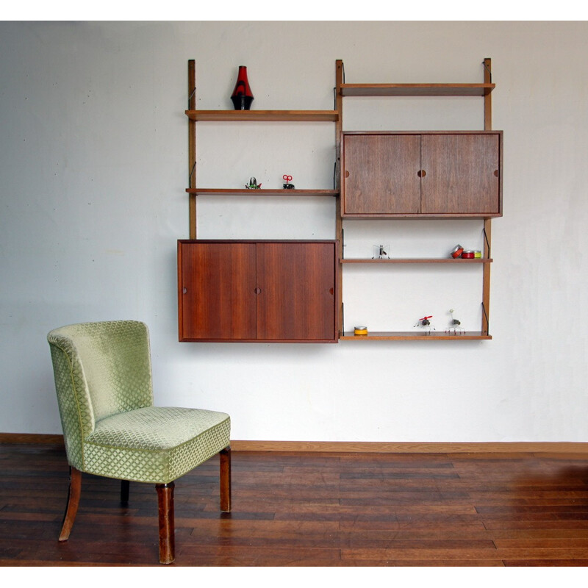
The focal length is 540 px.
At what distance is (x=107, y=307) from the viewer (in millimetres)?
3459

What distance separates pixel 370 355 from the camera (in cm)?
338

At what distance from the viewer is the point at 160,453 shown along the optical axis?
2076 mm

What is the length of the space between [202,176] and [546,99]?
2.15 m

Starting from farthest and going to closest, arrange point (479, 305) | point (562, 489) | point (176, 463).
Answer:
point (479, 305), point (562, 489), point (176, 463)

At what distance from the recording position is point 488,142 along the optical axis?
9.97 feet

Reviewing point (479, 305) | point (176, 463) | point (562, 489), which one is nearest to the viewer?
point (176, 463)

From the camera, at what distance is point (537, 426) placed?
3367mm

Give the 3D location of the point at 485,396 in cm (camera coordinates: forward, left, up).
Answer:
(338, -119, -64)

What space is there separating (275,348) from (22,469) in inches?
62.8

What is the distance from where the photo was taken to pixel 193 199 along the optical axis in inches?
133

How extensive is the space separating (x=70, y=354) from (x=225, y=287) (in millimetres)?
1097

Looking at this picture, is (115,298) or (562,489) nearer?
(562,489)

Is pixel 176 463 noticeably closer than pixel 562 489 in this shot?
Yes

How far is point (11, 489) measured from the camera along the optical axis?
2797 millimetres

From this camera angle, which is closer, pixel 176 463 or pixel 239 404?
pixel 176 463

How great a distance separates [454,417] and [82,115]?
2998 millimetres

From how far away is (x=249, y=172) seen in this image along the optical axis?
11.0 ft

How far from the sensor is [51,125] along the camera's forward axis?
3.42m

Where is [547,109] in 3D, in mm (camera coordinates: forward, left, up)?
(3281, -1532, 1118)

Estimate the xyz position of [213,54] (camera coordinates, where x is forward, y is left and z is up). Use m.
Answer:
(3.33, 0.49, 1.47)

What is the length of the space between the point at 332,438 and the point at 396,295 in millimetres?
979

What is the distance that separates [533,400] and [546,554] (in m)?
1.37
